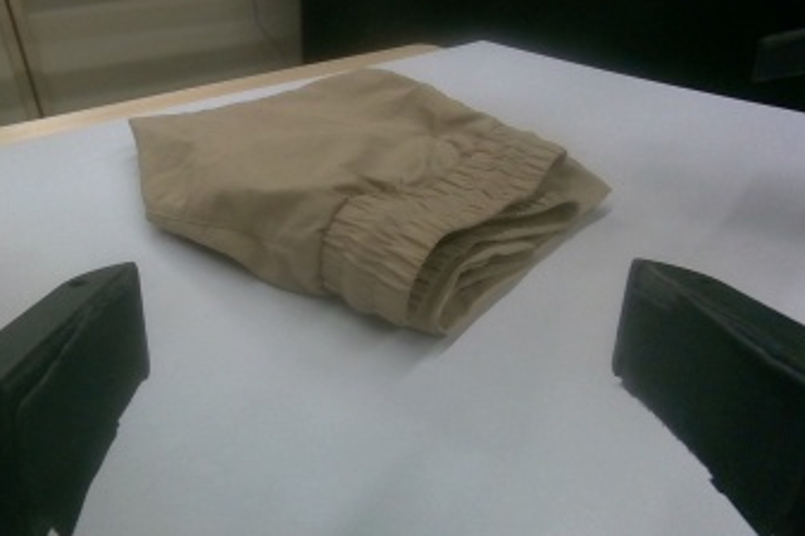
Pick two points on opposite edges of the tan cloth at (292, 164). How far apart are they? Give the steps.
True span ≈ 26.9 cm
Endpoints: (148, 117), (545, 249)
Span in pixels = √((545 - 148)² + (249 - 117)²) = 418 px
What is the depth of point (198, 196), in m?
0.264
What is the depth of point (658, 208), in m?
0.325
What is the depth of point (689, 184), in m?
0.354
